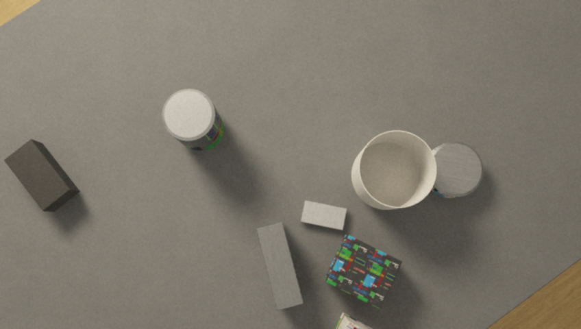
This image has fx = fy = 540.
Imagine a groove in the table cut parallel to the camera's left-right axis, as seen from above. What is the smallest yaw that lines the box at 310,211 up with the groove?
~12°
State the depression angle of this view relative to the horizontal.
~83°
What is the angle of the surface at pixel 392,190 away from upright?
~90°
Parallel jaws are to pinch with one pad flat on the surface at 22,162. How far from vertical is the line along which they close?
~0°
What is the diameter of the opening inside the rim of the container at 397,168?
~11 centimetres
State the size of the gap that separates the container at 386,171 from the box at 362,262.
~6 centimetres
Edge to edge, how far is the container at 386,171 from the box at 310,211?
~3 centimetres
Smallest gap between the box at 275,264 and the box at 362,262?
~4 centimetres
